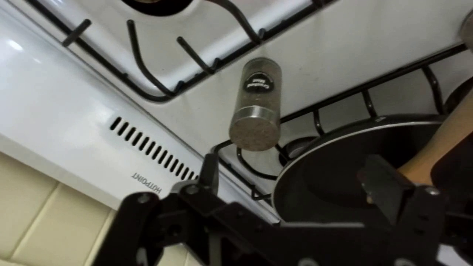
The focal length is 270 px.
**Question:** How wide is the label at (258,84) where the fingers would close on it?
**Answer:** about 1 inch

